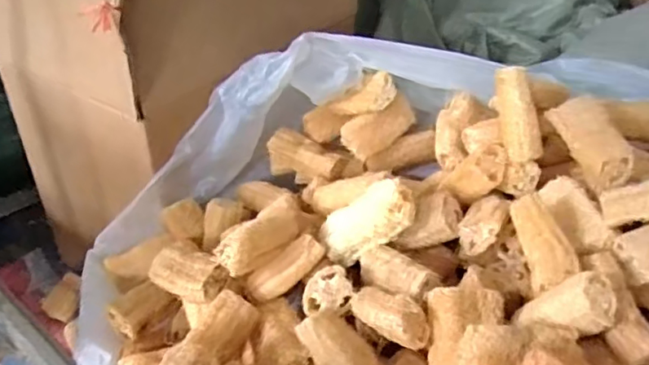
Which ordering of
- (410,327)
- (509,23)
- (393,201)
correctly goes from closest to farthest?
(410,327)
(393,201)
(509,23)

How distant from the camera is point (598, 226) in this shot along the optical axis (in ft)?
2.16

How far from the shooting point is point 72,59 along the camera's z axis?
2.955ft

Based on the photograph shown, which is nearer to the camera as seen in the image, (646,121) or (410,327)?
(410,327)

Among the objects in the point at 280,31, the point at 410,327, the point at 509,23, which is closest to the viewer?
the point at 410,327

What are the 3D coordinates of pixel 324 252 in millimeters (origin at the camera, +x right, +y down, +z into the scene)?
(1, 93, 770)

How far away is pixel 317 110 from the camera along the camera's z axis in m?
0.94

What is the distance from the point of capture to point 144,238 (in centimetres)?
95.1

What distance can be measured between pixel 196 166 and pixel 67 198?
35.6 cm

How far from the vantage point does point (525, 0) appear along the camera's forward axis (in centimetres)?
158.1

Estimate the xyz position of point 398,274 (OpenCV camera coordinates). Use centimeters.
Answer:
(8.7, 10.9, 68.5)

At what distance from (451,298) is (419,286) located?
0.04m

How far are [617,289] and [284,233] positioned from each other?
390 millimetres

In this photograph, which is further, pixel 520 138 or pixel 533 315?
pixel 520 138

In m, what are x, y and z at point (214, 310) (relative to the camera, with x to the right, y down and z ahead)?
(-0.130, 0.153, 0.688)

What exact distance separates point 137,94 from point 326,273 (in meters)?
0.39

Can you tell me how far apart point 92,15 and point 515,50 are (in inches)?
39.73

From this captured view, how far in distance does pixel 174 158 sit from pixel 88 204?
277 mm

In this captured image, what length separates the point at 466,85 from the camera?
2.911 ft

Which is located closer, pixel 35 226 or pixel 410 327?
pixel 410 327

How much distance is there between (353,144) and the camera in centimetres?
89.3

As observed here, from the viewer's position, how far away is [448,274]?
792 millimetres

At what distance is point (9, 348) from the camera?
3.857 ft
